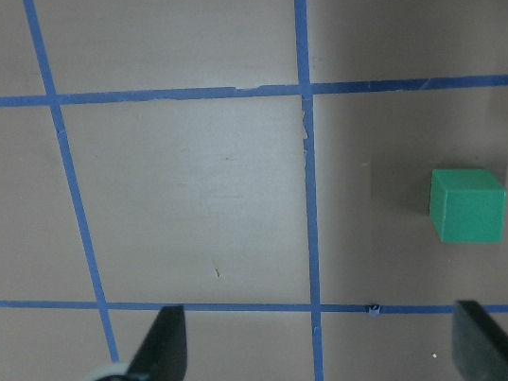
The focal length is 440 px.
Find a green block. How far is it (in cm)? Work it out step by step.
Pixel: (466, 197)
Opposite edges: (430, 206), (505, 206)
Apparent size = 505 - 430 = 75 px
Actual size ~ 6.2 cm
Depth = focal length * actual size / apparent size = 440 * 6.2 / 75 = 36.4 cm
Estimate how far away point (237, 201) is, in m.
0.44
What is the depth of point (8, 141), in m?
0.44
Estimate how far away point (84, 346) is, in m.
0.52
